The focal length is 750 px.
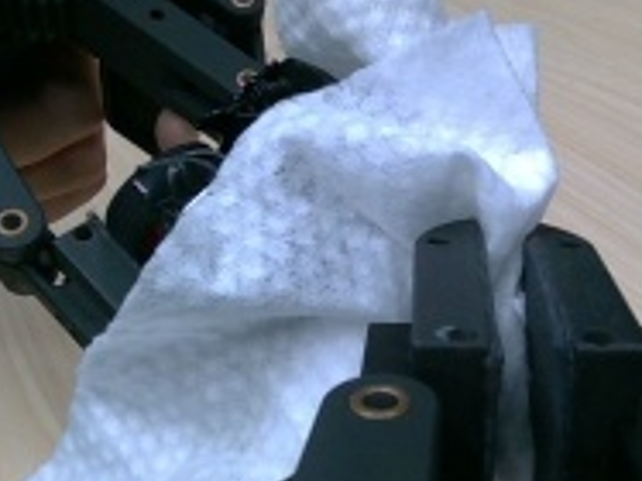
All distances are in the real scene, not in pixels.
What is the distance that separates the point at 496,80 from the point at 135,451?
0.072m

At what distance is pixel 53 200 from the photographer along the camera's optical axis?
0.700 ft

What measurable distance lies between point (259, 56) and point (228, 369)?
3.61 inches

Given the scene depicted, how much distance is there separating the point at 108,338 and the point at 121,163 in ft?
0.980

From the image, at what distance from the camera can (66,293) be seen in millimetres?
135

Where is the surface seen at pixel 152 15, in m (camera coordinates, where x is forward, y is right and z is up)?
(0.160, -0.034, 0.047)

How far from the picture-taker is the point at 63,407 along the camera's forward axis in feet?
0.880

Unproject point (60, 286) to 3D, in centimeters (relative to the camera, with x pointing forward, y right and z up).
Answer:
(13.6, -4.4, -0.8)

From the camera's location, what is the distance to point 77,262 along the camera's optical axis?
0.131 metres

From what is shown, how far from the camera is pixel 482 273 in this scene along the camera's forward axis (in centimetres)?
8.5

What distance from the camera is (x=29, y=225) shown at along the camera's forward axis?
13.2 centimetres

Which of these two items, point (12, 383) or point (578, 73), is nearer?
point (12, 383)

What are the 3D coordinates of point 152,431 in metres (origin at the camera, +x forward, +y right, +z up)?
(0.101, -0.021, -0.025)

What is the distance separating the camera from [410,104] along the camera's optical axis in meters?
0.108

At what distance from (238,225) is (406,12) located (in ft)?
0.181

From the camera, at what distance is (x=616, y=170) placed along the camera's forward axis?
1.026 ft

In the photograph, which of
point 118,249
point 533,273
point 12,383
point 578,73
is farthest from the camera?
point 578,73

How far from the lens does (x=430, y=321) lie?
0.248 ft

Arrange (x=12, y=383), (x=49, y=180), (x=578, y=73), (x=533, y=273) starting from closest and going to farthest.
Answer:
(x=533, y=273)
(x=49, y=180)
(x=12, y=383)
(x=578, y=73)

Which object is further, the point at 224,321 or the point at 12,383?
the point at 12,383

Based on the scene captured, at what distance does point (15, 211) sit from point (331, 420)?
0.287 ft

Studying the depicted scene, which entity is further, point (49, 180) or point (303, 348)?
point (49, 180)

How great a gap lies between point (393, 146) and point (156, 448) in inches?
1.96
